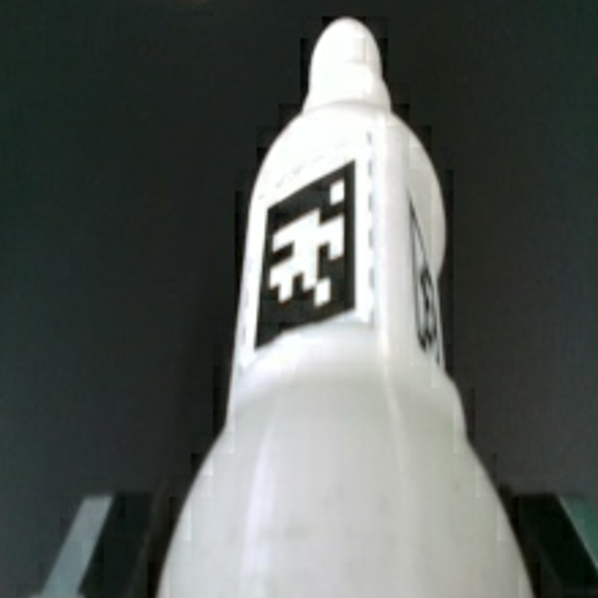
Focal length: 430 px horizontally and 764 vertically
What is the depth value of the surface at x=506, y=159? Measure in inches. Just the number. 5.4
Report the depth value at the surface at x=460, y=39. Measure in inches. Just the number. 6.0
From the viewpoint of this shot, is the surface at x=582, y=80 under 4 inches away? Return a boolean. false
